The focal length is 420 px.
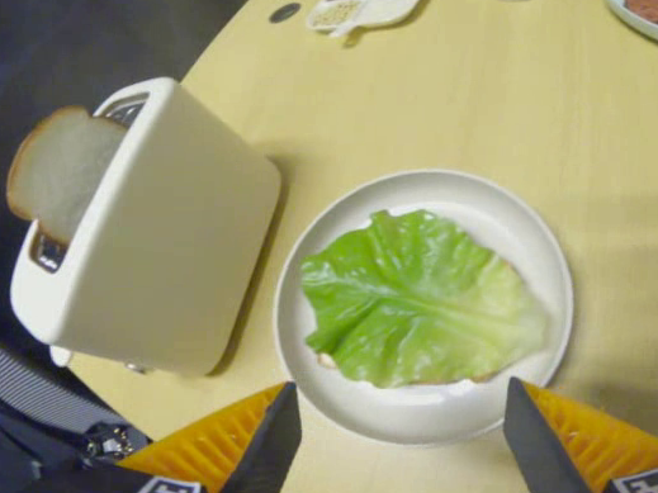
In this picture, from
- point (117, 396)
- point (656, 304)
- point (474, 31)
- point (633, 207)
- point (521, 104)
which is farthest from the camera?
point (117, 396)

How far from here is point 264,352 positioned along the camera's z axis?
0.343 meters

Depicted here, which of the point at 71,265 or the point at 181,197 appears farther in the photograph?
the point at 181,197

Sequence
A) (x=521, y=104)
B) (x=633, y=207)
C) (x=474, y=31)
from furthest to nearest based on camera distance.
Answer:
(x=474, y=31) → (x=521, y=104) → (x=633, y=207)

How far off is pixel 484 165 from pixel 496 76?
118 millimetres

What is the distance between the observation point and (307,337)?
293 millimetres

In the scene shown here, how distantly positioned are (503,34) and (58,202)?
44.5 centimetres

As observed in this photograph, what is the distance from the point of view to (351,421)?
0.269 metres

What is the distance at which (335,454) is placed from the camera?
0.284 meters

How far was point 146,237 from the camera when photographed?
26.7 centimetres

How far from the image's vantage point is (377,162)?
1.188 feet

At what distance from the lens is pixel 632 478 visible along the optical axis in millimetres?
58

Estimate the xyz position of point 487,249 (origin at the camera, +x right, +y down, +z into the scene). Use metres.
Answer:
(0.106, 0.002, 0.266)

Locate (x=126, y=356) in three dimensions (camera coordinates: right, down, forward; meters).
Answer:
(-0.155, 0.093, 0.275)

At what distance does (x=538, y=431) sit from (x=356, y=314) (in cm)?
18.6

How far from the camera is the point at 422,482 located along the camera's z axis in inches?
9.76

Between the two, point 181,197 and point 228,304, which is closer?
point 181,197

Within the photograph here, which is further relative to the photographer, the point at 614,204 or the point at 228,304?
the point at 228,304

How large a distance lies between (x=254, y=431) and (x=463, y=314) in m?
0.183

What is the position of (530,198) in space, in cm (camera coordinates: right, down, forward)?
(15.0, -4.2, 28.4)

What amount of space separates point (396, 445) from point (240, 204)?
244 millimetres

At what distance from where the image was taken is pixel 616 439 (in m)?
0.082

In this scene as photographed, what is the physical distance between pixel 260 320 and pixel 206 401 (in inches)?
4.24
